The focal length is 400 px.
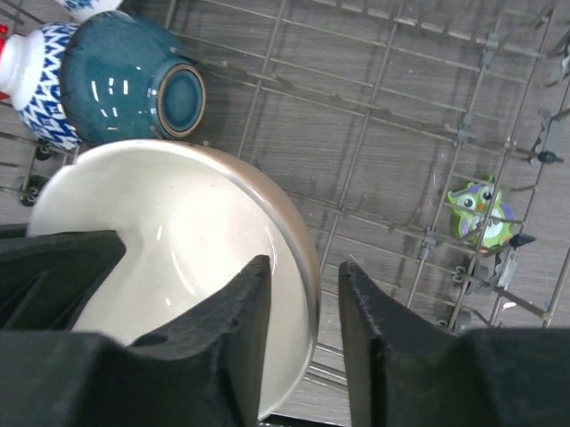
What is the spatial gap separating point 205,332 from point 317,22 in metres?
0.41

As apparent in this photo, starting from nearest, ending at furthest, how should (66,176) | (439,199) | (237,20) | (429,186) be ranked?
(66,176) < (439,199) < (429,186) < (237,20)

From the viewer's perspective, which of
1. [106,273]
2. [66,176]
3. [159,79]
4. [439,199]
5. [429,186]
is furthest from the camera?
[429,186]

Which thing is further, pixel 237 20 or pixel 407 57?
pixel 237 20

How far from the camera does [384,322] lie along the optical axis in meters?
0.08

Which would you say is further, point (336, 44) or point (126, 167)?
point (336, 44)

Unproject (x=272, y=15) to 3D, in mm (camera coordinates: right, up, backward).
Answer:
(-12, 208, -423)

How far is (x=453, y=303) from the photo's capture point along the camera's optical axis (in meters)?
0.38

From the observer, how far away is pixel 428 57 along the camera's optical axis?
0.39 meters

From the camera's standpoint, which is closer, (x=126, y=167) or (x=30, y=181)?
(x=126, y=167)

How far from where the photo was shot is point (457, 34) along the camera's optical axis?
389 millimetres

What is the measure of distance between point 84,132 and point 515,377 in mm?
352

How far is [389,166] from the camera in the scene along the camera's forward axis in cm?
40.2

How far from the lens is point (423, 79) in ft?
1.30

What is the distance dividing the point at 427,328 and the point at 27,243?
137 mm

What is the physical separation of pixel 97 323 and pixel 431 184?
325 mm

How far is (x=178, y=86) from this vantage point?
334 millimetres

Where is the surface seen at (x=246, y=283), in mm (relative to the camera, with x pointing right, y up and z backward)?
(-11, -20, -116)

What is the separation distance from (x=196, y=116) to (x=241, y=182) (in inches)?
10.11

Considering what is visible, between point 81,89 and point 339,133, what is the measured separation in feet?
0.76

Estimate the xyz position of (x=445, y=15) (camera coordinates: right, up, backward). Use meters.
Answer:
(0.162, 0.200, -0.394)

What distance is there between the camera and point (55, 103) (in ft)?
1.11

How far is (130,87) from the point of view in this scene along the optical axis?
31.2 cm
